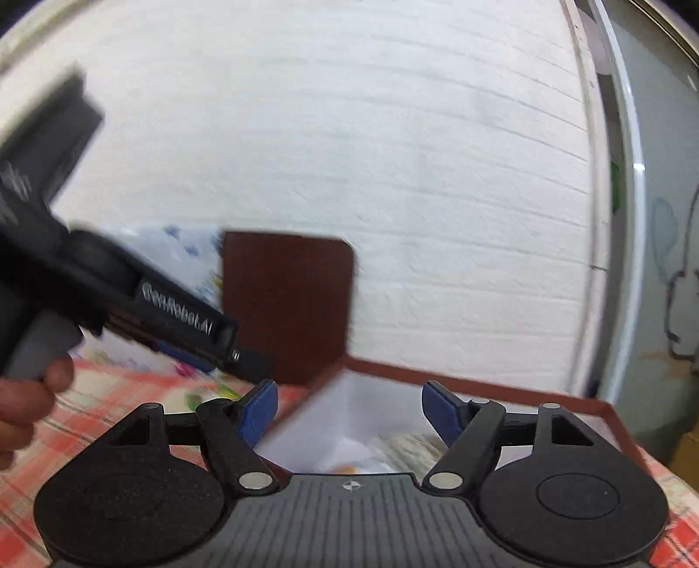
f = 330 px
depth at point (356, 221) (m): 0.434
point (358, 350) range from camera (m): 0.460
distance from point (356, 221) to point (214, 157) (m): 0.235
depth reading for point (400, 60) (m): 0.391
